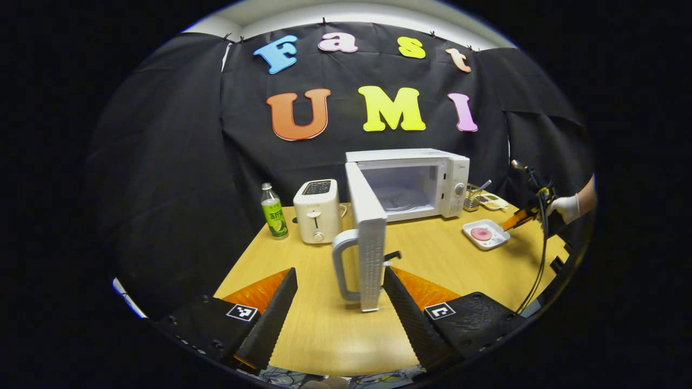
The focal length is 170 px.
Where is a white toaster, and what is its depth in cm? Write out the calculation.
Location: (315, 200)
Edge pixels: (296, 213), (338, 210)
Span in the image = sqrt((338 - 296)**2 + (213 - 210)**2) = 42 px
Real span ~ 11.4 cm
Depth = focal length * real span / span in the image = 170 * 11.4 / 42 = 46.1 cm
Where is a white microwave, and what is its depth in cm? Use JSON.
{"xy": [407, 181], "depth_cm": 64.4}
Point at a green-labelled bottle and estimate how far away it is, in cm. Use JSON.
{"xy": [277, 225], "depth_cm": 49.9}
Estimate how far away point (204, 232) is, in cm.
56.3
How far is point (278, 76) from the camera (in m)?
0.605
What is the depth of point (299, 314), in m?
0.251
